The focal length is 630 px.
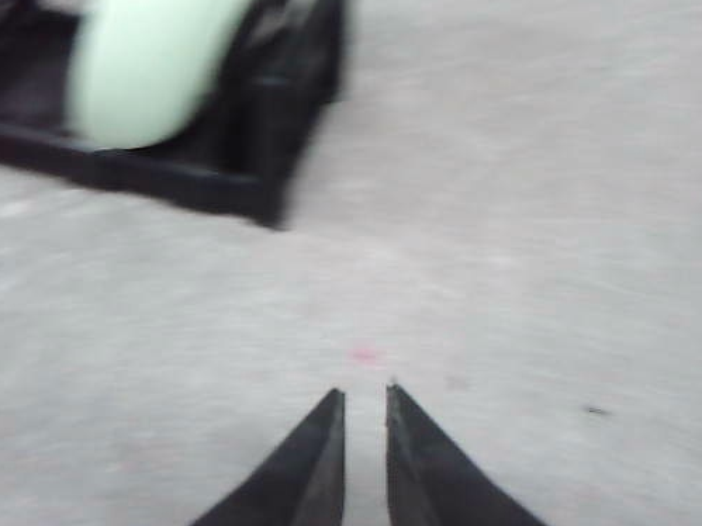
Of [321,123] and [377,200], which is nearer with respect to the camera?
[377,200]

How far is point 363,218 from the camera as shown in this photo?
0.973 ft

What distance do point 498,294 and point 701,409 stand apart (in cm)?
8.7

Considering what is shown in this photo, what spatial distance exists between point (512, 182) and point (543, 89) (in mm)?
90

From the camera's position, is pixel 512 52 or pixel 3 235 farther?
pixel 512 52

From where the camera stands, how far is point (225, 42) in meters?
0.230

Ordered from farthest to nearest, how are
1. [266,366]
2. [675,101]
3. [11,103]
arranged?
[675,101] > [11,103] > [266,366]

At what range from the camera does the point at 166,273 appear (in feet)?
0.879

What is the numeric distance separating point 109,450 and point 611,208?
0.809ft

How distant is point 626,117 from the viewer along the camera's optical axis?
0.363 meters

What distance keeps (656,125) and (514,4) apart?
0.145m

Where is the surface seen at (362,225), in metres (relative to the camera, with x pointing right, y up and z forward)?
(0.005, 0.017, 0.294)

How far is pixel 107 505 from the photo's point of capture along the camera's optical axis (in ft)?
0.670

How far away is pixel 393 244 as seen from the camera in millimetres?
287

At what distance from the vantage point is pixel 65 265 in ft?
0.877

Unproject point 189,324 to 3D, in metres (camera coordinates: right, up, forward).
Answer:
(-0.063, -0.024, 0.252)

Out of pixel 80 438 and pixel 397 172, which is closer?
pixel 80 438

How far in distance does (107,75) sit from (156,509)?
0.455ft

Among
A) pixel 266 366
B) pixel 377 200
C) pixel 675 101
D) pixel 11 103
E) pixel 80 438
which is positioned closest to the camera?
pixel 80 438

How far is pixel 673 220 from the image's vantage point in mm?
309

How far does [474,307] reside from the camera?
26.6cm

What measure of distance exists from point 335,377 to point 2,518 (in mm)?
115

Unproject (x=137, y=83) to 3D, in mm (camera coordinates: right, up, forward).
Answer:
(-70, 59, 211)
